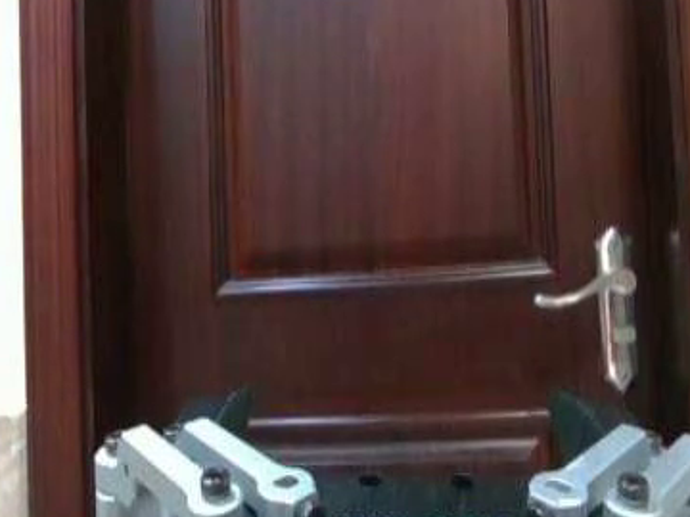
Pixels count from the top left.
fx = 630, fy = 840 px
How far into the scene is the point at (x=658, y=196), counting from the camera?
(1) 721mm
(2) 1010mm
(1)
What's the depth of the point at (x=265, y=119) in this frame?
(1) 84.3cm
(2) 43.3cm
(1)
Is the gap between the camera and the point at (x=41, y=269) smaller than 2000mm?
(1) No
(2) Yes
(2)
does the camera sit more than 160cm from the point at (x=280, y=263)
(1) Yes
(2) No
(2)
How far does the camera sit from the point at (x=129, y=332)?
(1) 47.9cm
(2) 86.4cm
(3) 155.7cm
(2)
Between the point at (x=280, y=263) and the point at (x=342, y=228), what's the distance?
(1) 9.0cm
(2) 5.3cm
(1)
